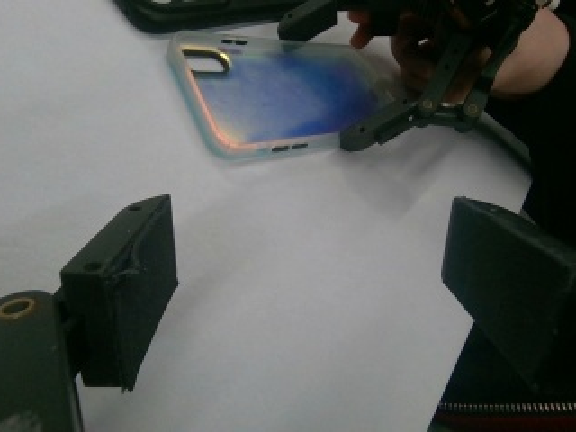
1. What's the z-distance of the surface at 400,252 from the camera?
The surface at 400,252 sits about 21.5 centimeters away.
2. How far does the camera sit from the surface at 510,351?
The surface at 510,351 sits about 8.2 centimeters away.
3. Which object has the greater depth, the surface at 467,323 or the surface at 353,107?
The surface at 353,107 is farther.
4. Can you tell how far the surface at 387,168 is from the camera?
The camera is 24.5 centimeters from the surface at 387,168.
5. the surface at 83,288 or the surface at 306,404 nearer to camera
The surface at 83,288, it seems.
